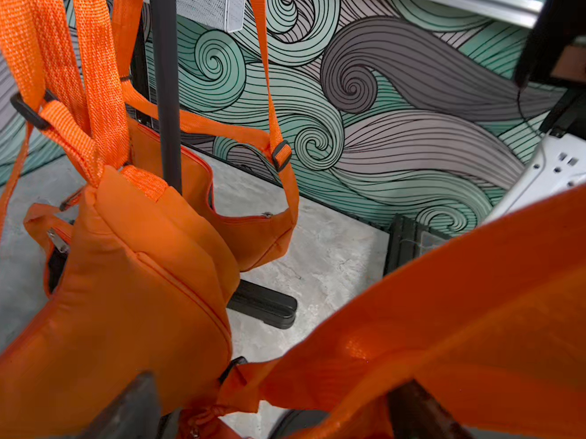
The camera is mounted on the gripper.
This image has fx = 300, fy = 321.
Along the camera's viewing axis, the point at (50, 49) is 0.150 m out.
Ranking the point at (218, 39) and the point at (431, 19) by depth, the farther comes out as the point at (218, 39).
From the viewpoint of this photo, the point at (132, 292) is 0.209 m away.
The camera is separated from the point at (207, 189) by 0.402 m.
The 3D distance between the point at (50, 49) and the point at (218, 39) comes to 0.587 m.
